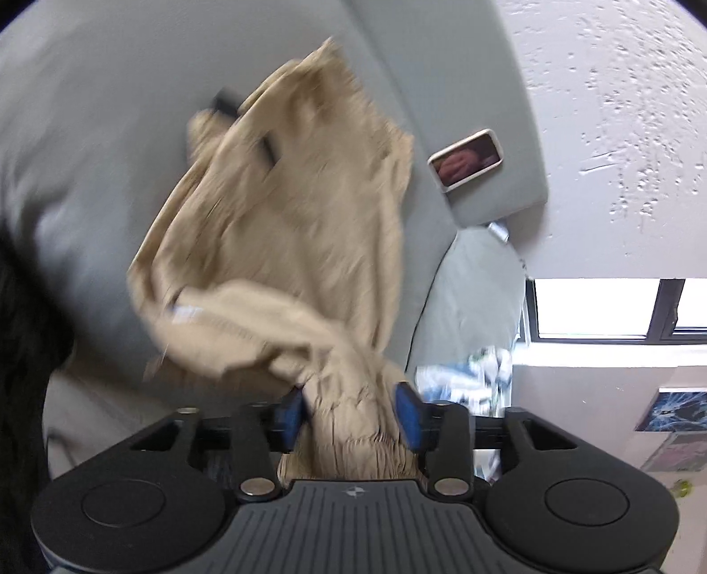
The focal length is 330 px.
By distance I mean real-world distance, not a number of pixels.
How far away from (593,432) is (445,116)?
1820 mm

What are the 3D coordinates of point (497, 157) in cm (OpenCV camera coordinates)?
(31.3, -28.9, 64.6)

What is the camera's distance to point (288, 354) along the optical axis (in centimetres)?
13.9

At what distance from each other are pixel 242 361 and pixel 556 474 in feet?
0.417

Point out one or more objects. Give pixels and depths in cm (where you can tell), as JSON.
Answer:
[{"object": "grey bed", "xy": [94, 145], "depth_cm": 16.5}, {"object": "window", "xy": [620, 309]}, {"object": "phone", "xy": [466, 160], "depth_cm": 65.3}, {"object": "tan trousers", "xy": [281, 229], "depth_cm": 26.8}]

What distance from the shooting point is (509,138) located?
0.627 m

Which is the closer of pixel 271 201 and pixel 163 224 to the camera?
pixel 163 224

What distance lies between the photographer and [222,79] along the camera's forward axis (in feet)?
0.842

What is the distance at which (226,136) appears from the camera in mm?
225

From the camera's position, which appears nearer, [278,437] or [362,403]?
[278,437]

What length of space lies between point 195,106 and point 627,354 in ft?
5.426

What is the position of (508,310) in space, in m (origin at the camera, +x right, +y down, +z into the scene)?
(0.366, 0.051, 0.726)

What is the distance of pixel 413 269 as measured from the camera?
556 millimetres

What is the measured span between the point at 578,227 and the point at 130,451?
1062mm

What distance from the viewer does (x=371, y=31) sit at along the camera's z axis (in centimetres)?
51.7

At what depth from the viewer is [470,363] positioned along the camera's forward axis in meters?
0.537

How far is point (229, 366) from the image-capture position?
0.142m
